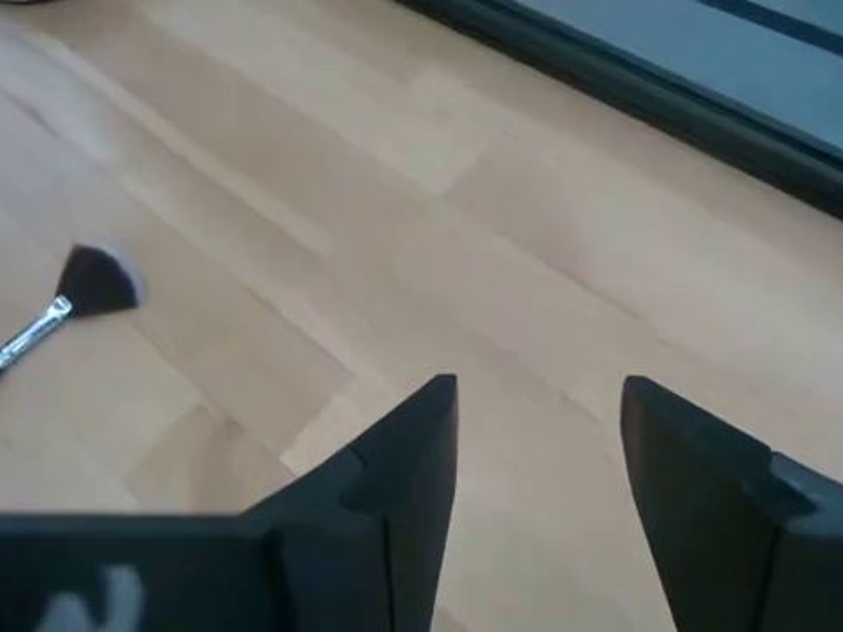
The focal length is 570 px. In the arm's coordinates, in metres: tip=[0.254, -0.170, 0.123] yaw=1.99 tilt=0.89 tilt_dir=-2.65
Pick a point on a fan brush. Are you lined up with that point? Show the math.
Fan brush: pixel (36, 329)
Where the gripper would land if lowered vertically: (543, 535)
Gap right in the picture ≈ -0.234 m
Gap up in the picture ≈ 0.091 m
Picture right, in the arm's axes = (cos(yaw), sin(yaw)) = (cos(1.99), sin(1.99)) = (-0.407, 0.913)
Picture up, in the arm's axes = (-sin(yaw), cos(yaw)) = (-0.913, -0.407)
Move = gap right * picture right + gap up * picture up = -0.234 * (-0.407, 0.913) + 0.091 * (-0.913, -0.407) = (0.012, -0.251) m
New position = tip + move = (0.254, -0.170) + (0.012, -0.251) = (0.266, -0.421) m
Length of the move = sqrt(0.012^2 + (-0.251)^2) = 0.251 m
Lined up (within 0.02 m)? 0.251 >= 0.02, so no
